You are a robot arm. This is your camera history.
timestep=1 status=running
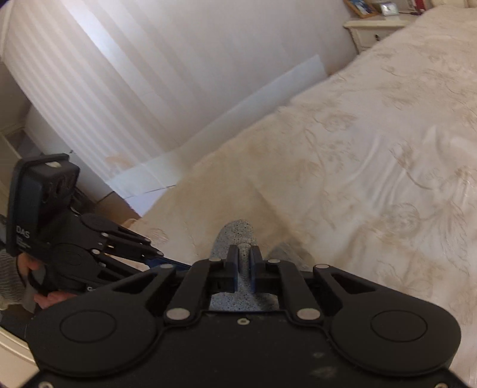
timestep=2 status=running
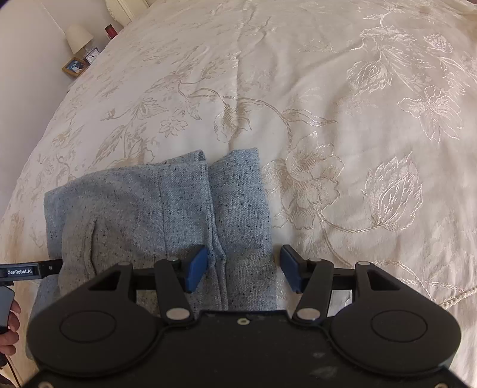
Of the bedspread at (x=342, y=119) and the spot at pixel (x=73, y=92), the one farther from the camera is the spot at pixel (x=73, y=92).
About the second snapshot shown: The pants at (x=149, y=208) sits 5.8 in from the camera.
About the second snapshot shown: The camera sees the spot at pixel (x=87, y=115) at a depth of 14.5 in.
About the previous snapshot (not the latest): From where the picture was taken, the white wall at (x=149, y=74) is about 30.8 in away.
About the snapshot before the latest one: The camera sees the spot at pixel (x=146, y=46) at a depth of 27.8 in.
